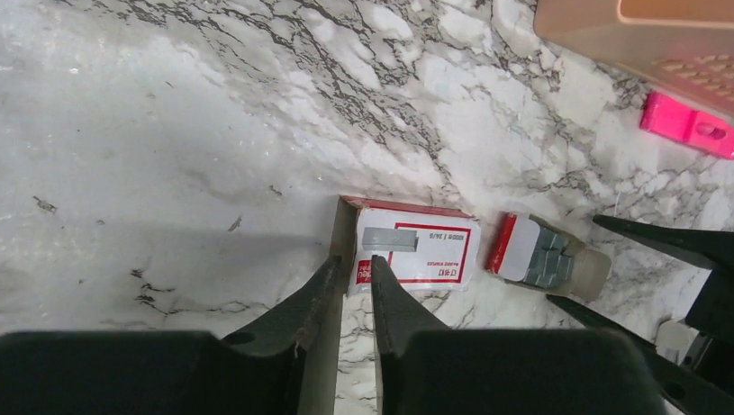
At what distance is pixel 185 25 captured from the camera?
4.93 inches

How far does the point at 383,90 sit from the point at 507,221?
104mm

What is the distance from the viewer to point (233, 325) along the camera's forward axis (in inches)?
6.06

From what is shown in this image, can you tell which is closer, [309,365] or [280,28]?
[309,365]

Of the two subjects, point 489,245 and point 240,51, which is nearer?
point 240,51

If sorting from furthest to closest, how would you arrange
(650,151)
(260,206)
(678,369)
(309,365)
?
(650,151) → (678,369) → (260,206) → (309,365)

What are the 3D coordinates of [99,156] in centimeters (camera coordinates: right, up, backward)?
(-8.2, 1.6, -12.1)

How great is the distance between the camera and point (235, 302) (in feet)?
0.502

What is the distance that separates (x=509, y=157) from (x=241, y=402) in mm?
195

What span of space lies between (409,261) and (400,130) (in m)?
0.058

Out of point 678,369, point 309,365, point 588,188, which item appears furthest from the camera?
point 588,188

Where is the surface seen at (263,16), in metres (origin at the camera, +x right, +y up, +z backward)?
(-0.036, 0.066, -0.136)

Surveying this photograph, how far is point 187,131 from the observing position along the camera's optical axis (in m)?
0.132

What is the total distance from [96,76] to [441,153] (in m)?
0.136

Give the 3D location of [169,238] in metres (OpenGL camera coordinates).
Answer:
(-0.068, -0.011, -0.136)

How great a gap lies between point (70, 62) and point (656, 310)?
1.470 ft

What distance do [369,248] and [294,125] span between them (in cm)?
5.7

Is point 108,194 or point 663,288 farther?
point 663,288

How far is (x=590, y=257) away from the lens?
25.5 cm

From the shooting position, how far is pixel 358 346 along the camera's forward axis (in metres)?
0.187

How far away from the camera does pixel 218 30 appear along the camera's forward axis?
0.426ft

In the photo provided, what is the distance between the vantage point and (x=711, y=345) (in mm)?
218

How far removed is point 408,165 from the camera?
0.586 ft
